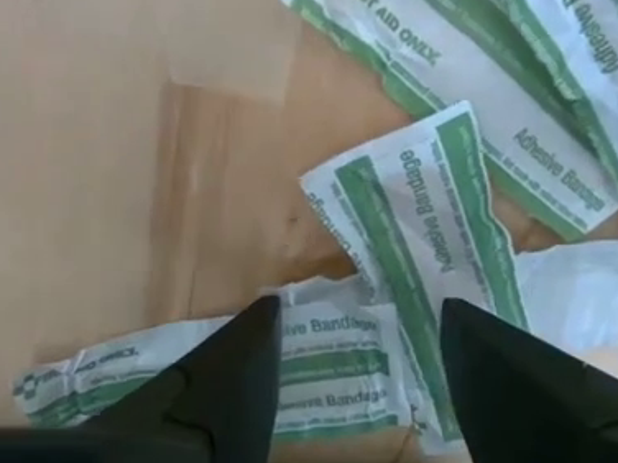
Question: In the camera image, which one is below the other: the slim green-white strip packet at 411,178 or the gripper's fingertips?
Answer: the gripper's fingertips

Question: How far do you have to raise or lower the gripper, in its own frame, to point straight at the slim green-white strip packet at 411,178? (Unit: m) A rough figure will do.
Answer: up by 0.03

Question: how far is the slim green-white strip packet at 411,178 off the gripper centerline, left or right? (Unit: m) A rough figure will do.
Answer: right by 0.01

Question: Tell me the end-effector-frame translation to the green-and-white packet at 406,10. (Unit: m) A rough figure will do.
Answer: right by 0.01, up by 0.06 and forward by 0.00

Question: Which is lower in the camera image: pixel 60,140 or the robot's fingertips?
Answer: the robot's fingertips

